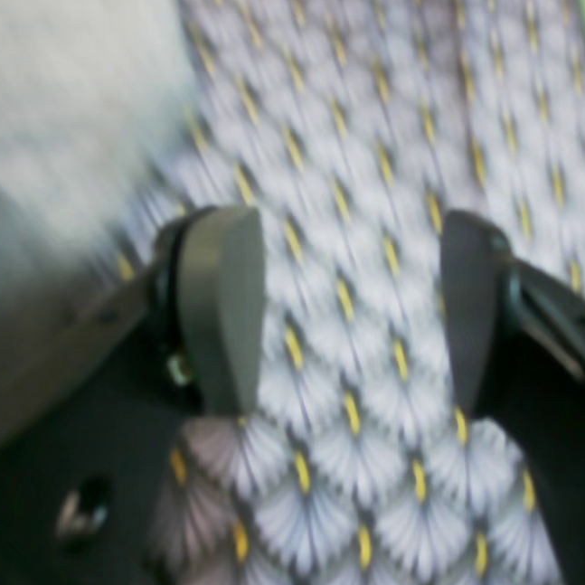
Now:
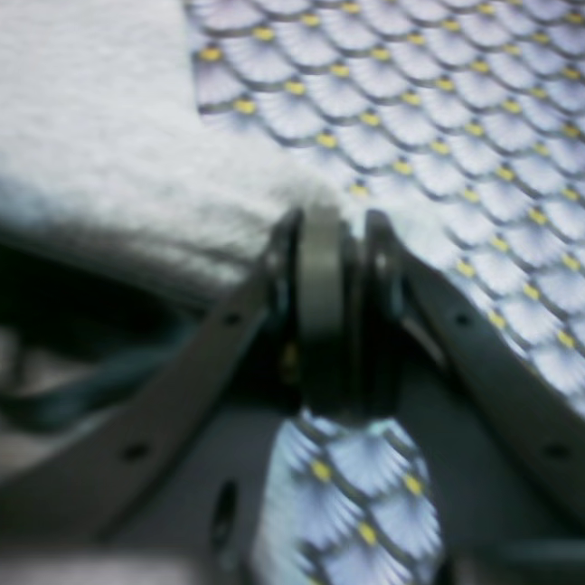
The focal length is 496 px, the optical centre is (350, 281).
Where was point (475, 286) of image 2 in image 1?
[307, 173]
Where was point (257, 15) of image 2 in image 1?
out of view
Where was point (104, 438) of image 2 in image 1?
on the gripper
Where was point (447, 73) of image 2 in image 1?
out of view
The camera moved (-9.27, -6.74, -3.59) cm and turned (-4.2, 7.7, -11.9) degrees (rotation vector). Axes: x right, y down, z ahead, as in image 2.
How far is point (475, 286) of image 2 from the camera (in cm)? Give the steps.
Match in image 1: (307, 173)
Lens distortion: small
With the camera's turn undone = (307, 173) rotated by (4.2, -7.7, 11.9) degrees = (266, 118)
Disparity in x = 266 - 475 = -209 px
Pixels from centre = 266 - 350 = -84 px
Depth = (focal length · move right - pixels from centre · move ahead) / disparity = (496 · (-9.27) - (-84) · (-3.59)) / (-209) = (-4597.92 - 301.56) / (-209) = -4899.48 / (-209) = 23.4 cm
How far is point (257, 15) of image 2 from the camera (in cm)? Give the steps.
Match in image 1: out of view, so can't triangulate
Depth ≈ 22.3 cm
